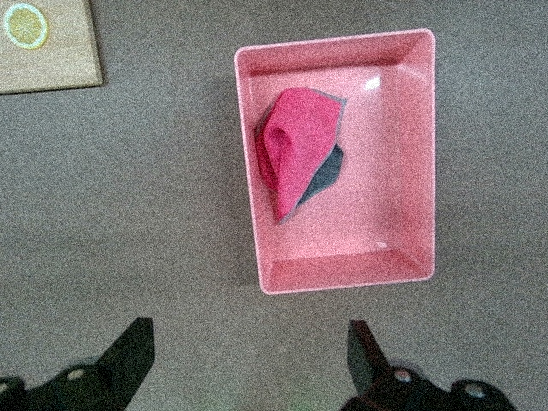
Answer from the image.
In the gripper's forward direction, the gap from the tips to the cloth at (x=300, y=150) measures 31.1 cm.
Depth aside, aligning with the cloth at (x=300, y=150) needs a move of 4.7 cm to the right and 10.3 cm up.
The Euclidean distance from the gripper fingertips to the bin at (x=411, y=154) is 40.2 cm.
